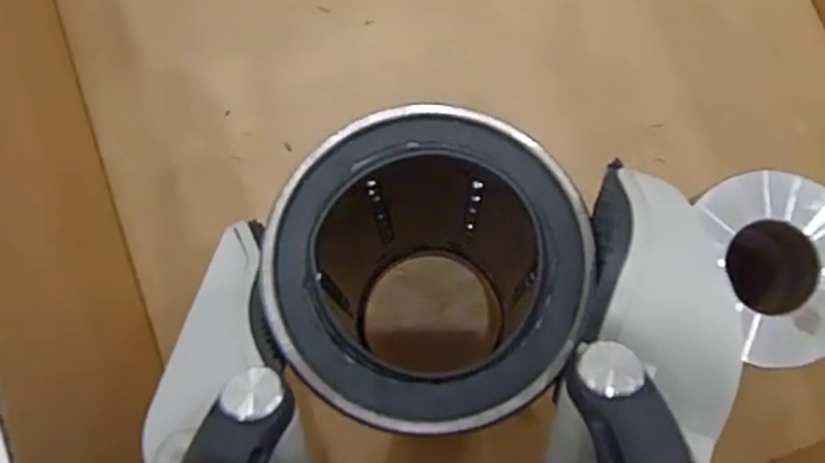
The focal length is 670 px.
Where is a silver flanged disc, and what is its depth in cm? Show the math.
Position in the image: (792, 248)
Opposite edges: (766, 169), (822, 357)
Span in pixels = √((822 - 766)² + (357 - 169)²) = 196 px
Actual span ≈ 3.7 cm
Depth = focal length × actual span / span in pixels = 670 × 3.7 / 196 = 12.6 cm
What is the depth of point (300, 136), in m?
0.183
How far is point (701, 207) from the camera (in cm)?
12.8
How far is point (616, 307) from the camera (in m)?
0.098
